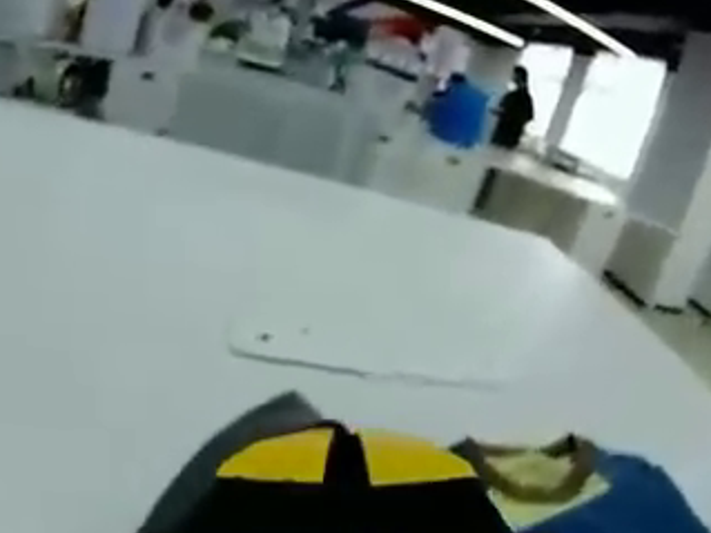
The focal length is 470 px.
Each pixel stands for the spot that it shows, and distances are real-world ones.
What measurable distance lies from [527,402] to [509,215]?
3176mm

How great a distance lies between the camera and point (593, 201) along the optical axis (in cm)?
267.6

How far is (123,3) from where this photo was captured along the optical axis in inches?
69.43

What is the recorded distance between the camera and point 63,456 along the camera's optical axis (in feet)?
0.742

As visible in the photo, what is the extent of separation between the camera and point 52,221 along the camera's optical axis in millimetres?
450

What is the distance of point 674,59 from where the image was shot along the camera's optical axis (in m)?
4.005

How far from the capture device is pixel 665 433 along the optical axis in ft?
1.477

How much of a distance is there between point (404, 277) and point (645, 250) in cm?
382.0

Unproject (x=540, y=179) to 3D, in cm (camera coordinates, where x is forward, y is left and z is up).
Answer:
(273.3, -114.4, 52.1)

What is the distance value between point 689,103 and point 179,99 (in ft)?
14.360

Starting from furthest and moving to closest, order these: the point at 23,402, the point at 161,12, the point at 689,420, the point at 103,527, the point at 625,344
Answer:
the point at 161,12, the point at 625,344, the point at 689,420, the point at 23,402, the point at 103,527

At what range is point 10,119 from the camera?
0.693 meters

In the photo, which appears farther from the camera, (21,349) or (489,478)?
(489,478)

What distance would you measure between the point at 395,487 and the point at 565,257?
3.446 ft

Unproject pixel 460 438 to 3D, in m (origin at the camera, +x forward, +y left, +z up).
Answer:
(0.371, -0.087, -0.144)

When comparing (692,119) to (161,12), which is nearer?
(161,12)

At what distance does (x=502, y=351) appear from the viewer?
53.1cm

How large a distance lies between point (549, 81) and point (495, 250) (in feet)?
19.276

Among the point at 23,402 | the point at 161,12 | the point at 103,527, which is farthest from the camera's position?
the point at 161,12

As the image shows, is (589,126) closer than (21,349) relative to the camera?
No

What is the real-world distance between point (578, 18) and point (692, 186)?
2615 mm

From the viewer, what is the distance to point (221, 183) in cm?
74.2

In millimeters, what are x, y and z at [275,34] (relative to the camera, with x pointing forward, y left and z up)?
(5142, 958, 2767)
